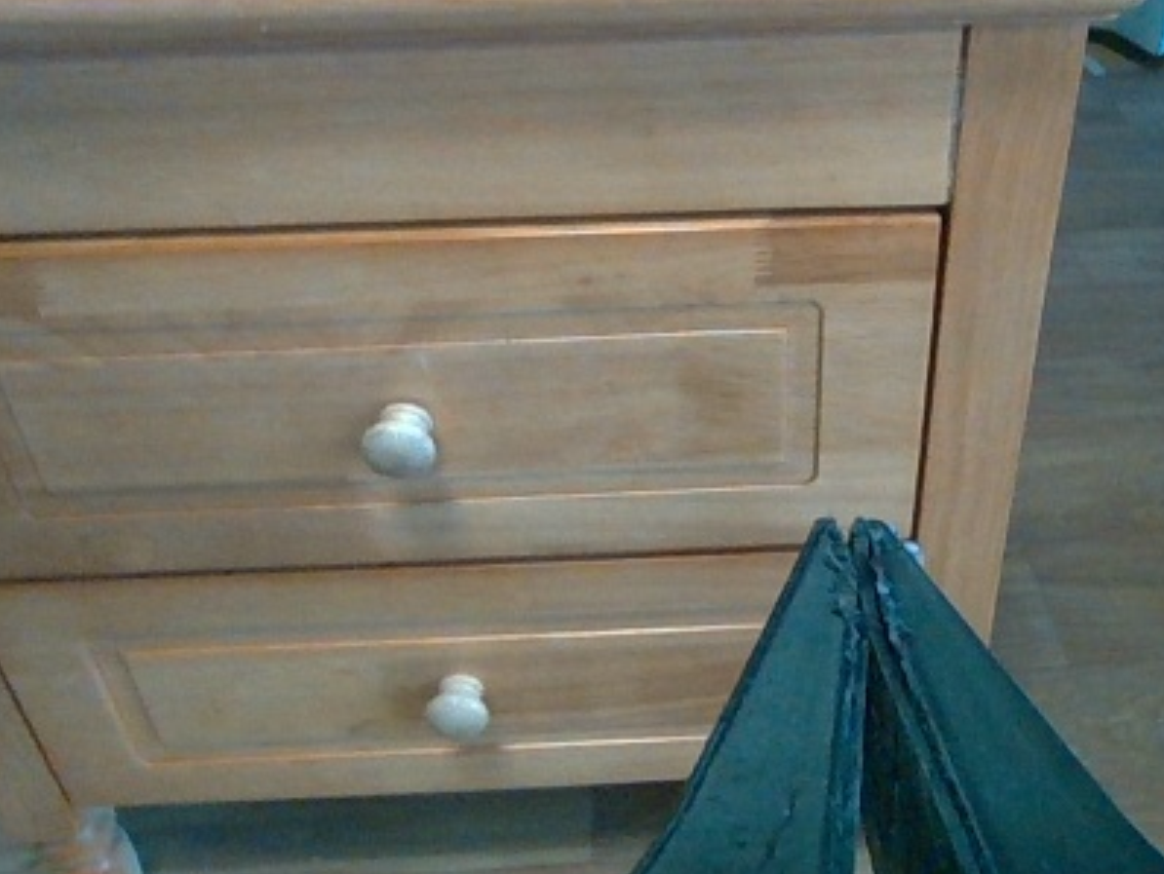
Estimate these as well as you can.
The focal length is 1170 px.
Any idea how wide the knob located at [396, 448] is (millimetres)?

24 mm

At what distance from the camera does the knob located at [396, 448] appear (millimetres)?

390 mm

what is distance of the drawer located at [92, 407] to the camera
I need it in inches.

15.8 in

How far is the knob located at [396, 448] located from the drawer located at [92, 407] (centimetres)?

11.1 cm

